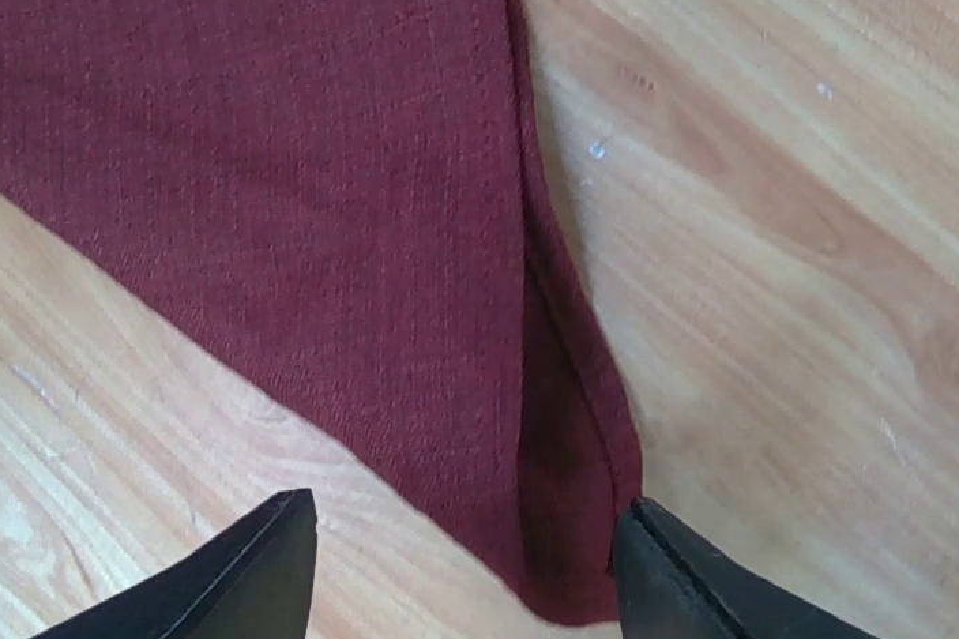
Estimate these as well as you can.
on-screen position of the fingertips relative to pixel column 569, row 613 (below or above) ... above
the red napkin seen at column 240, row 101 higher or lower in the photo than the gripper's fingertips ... higher
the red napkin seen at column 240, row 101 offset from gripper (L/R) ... 5 cm left
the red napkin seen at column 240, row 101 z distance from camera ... 20 cm
